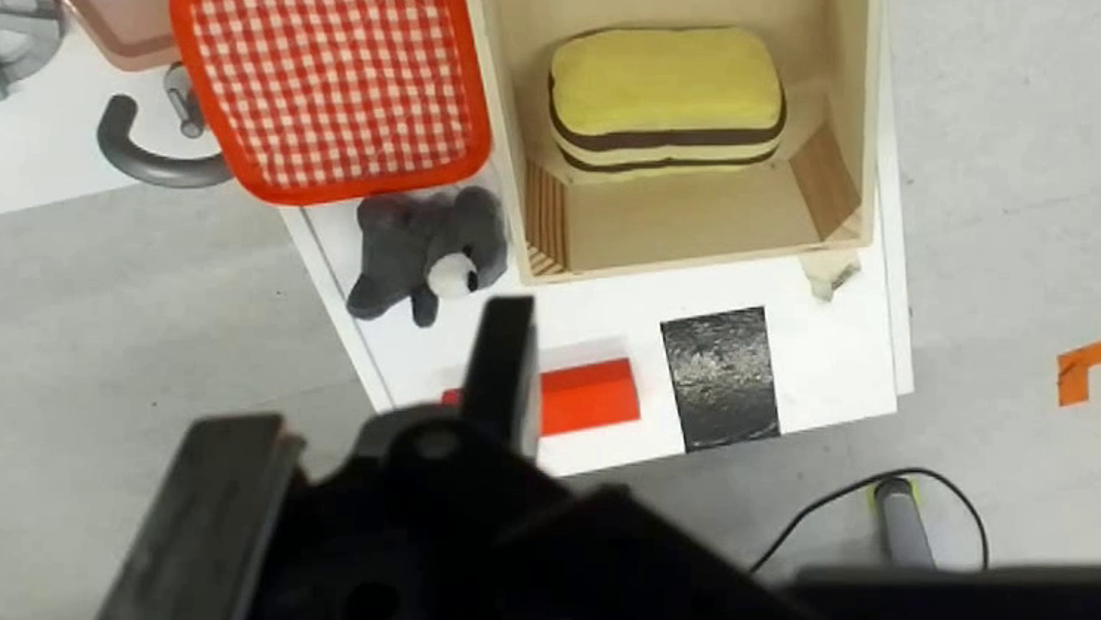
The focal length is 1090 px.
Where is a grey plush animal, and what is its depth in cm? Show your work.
Position in the image: (429, 236)
Endpoints: (419, 199), (432, 324)
Apparent span = √((432 − 419)² + (324 − 199)²) = 126 px
Real span ≈ 5.1 cm
Distance from the camera = focal length × real span / apparent span = 1090 × 5.1 / 126 = 44.1 cm
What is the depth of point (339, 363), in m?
1.582
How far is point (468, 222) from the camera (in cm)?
43.6
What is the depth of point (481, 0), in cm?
33.6
